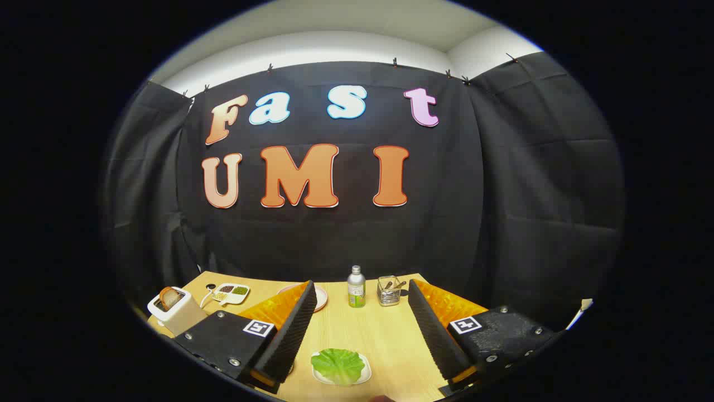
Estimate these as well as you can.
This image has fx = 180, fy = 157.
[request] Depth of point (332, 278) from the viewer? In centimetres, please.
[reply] Roughly 87.2 centimetres
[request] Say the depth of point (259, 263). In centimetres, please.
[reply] Roughly 84.8 centimetres
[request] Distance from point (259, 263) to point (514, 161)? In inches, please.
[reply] Roughly 58.5 inches
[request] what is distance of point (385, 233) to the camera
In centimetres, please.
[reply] Roughly 86.5 centimetres
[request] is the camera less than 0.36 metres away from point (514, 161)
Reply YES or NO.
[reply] NO
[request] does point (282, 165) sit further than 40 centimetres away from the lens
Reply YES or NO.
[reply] YES
